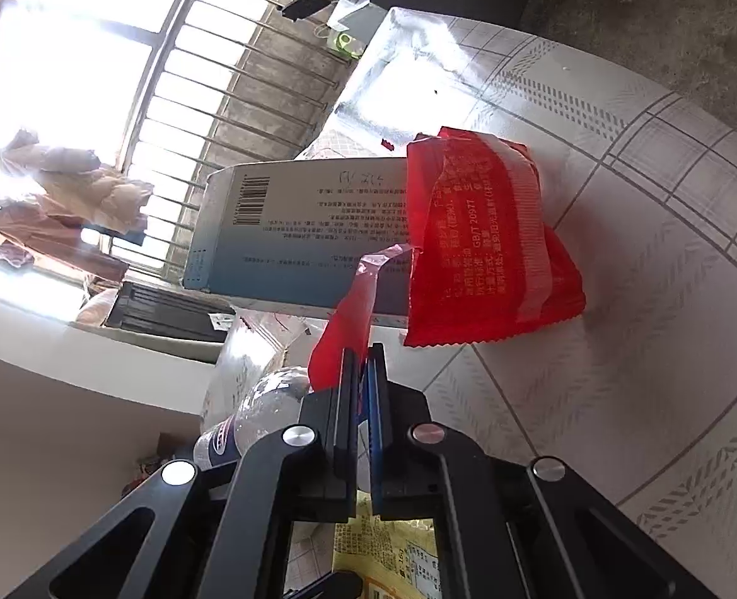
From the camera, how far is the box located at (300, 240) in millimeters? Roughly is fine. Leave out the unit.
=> 168
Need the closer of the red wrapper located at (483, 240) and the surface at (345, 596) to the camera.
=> red wrapper located at (483, 240)
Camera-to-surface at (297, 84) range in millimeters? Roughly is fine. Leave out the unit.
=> 2018
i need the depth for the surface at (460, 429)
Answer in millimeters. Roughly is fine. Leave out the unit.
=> 161
